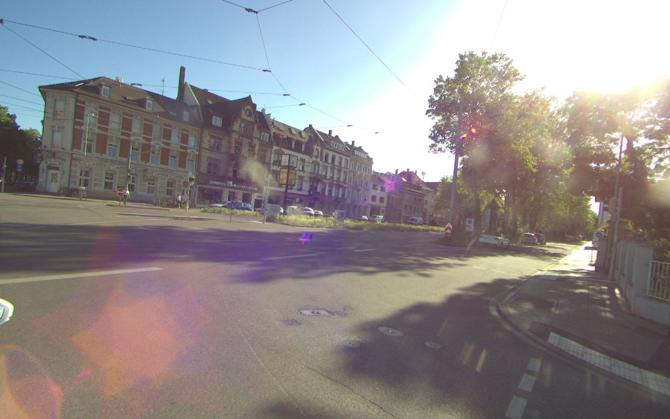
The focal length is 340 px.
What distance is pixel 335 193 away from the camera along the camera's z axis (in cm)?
7769

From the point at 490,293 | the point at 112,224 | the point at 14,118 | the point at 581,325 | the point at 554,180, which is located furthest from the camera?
the point at 14,118

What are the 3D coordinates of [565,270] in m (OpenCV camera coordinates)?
(11.83, 2.55, 17.81)

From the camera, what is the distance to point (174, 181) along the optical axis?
48.0 m

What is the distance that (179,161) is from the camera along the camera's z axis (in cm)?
4831

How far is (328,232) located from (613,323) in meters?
19.2

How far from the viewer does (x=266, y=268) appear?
8482 millimetres

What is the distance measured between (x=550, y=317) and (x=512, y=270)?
911 cm

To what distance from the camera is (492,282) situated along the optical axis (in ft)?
34.8

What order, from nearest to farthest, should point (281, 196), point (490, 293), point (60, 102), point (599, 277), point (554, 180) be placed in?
point (490, 293) → point (599, 277) → point (60, 102) → point (554, 180) → point (281, 196)

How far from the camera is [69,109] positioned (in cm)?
3809

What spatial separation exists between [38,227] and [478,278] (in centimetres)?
1383

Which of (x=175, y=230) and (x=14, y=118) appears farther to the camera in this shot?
(x=14, y=118)

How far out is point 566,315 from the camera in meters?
6.88

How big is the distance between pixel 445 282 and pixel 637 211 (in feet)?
53.7

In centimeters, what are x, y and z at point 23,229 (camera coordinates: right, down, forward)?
(-887, 28, 975)

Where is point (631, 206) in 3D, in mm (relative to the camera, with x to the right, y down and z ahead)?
(16255, -679, 18995)

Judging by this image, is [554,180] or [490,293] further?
[554,180]

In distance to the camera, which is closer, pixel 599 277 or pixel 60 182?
pixel 599 277

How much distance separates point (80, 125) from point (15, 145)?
100 feet

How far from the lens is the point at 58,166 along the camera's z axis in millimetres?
38297

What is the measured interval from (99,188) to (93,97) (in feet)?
32.3

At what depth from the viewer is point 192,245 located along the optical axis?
1071 cm
